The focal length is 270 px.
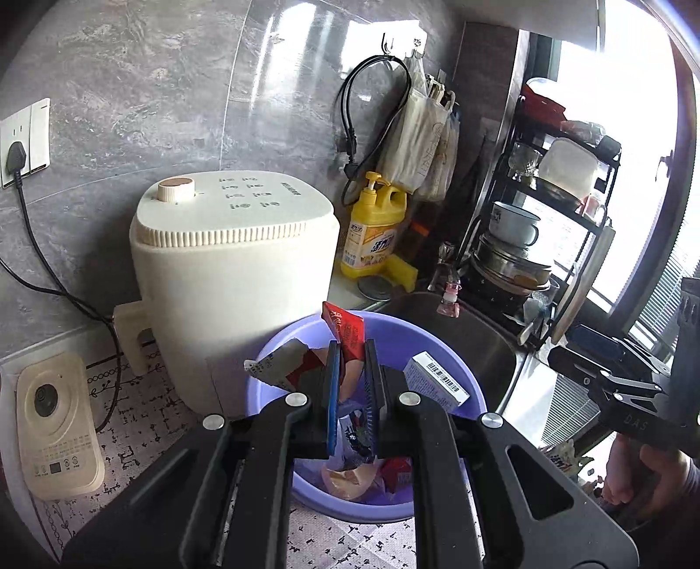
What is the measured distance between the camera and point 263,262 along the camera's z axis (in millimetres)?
192

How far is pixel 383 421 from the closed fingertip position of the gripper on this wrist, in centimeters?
5.9

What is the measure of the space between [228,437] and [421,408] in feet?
0.189

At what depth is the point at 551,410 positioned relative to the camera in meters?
0.378

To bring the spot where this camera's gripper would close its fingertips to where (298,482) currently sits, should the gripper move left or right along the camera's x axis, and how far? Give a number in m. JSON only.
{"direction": "left", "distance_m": 0.029}

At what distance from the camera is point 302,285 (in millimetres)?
232

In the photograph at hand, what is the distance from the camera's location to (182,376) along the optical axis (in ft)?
0.749

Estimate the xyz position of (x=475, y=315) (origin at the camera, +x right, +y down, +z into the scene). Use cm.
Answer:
(30.9, 8.5, 60.8)

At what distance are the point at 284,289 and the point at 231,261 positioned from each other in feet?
0.184

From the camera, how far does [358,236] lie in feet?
1.811

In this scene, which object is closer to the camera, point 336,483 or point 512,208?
point 336,483

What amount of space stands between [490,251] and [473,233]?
96 millimetres

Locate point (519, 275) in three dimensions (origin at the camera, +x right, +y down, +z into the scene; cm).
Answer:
(38.6, -1.4, 52.3)

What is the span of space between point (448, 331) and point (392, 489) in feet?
1.664

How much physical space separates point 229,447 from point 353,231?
518 millimetres

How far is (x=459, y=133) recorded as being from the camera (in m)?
0.600

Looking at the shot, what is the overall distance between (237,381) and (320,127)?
41.2cm

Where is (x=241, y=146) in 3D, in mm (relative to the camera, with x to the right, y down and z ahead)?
(-160, -198, 340)

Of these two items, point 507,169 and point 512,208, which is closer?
point 507,169

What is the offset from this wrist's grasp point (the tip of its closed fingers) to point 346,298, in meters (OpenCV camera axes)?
(-0.005, 0.001, 0.430)

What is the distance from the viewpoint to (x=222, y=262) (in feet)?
0.566

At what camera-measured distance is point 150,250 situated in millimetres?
150

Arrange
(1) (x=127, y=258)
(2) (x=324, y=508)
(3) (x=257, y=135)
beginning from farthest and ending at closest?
(3) (x=257, y=135)
(1) (x=127, y=258)
(2) (x=324, y=508)

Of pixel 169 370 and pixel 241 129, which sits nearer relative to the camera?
pixel 169 370

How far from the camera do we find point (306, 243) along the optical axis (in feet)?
0.698

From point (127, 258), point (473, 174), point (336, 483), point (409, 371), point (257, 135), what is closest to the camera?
point (336, 483)

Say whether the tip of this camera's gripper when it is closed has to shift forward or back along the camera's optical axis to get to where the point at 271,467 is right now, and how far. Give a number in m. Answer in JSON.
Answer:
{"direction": "back", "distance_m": 0.080}
